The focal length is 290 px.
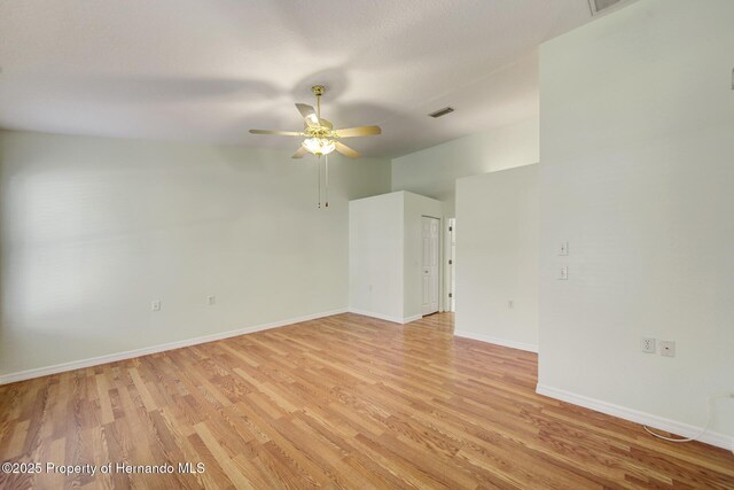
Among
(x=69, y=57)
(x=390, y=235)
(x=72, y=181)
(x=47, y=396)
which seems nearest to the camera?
(x=69, y=57)

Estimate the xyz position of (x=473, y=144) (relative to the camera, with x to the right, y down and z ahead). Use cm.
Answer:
(186, -177, 504)

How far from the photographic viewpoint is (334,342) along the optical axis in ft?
13.3

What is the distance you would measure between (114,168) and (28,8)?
7.15 ft

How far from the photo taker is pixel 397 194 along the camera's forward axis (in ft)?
16.5

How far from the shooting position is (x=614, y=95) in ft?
7.37

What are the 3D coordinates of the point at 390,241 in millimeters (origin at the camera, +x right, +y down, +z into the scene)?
(423, -62, 5160)

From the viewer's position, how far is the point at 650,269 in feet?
6.89

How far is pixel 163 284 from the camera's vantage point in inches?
152

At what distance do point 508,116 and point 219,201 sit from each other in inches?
173

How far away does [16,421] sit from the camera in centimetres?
231

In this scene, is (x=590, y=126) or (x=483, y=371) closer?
(x=590, y=126)

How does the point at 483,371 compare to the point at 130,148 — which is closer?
the point at 483,371

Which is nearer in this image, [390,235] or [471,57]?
[471,57]

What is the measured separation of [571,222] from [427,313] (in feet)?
11.4

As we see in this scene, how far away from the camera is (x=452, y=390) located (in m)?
2.65

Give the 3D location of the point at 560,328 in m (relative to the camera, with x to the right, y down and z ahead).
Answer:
(1.67, 0.72, 2.48)

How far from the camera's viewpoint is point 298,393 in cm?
266

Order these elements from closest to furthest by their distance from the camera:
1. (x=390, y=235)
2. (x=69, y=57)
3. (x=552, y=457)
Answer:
(x=552, y=457), (x=69, y=57), (x=390, y=235)

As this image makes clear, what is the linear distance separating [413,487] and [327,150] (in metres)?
2.75

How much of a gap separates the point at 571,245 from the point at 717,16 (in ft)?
5.59

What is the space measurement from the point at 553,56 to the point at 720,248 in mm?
1895

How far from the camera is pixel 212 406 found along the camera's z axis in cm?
246
